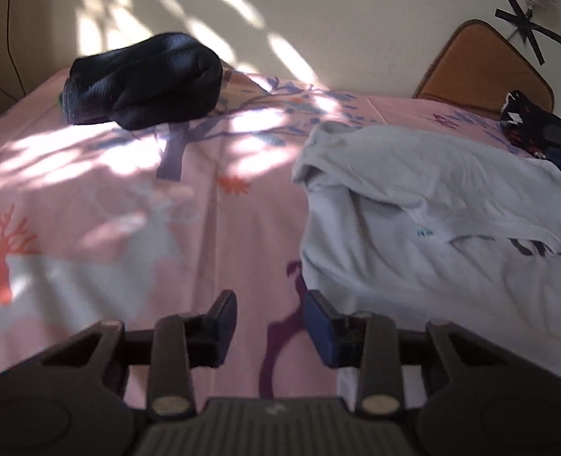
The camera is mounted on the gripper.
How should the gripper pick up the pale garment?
Pinch a fold gently and lift slowly.

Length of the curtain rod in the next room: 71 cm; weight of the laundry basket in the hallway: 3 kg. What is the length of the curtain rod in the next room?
The curtain rod is 71 cm long.

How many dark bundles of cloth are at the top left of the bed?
There is one.

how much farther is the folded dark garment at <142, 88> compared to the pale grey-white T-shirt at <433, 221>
The folded dark garment at <142, 88> is farther by 73 millimeters.

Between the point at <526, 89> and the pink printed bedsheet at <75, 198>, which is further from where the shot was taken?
The point at <526, 89>, by depth.

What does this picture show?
A gripper's dark fingers reach over a bed with a pink printed sheet, where a pale garment is laid out and a dark bundle of cloth sits near the wall.

